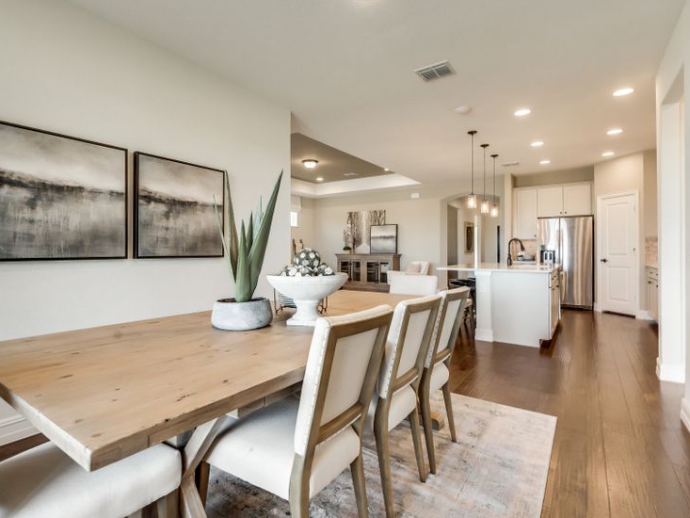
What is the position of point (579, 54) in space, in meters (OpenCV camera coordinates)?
(1.78, -1.57, 2.94)

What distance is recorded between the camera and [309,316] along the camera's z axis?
1.71 metres

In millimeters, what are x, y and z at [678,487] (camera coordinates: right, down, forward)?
(1474, 1012, 1781)

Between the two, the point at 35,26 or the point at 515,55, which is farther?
the point at 515,55

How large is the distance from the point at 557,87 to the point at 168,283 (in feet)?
12.4

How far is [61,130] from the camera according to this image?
217 centimetres

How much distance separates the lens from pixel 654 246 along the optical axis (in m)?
6.03

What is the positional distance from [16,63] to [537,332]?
16.2 feet

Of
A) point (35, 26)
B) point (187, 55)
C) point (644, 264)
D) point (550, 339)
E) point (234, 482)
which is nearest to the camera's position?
point (234, 482)

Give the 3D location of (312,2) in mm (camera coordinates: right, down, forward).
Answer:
(-200, -1564, 2254)

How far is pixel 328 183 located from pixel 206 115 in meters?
6.37

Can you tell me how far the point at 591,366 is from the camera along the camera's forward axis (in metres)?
3.58

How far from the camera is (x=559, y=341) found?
4.56 meters

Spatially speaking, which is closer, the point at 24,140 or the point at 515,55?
the point at 24,140

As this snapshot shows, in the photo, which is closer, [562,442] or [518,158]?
[562,442]

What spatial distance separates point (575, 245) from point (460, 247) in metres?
3.00

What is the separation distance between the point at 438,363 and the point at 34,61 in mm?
2843

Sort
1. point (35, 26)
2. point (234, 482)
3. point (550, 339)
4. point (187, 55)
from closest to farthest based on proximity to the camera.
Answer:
point (234, 482) → point (35, 26) → point (187, 55) → point (550, 339)

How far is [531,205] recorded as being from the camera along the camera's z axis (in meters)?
7.43

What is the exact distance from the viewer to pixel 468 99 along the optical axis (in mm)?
3714

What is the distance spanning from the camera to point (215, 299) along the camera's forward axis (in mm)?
3140

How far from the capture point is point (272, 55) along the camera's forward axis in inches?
112

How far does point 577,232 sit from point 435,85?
492 cm
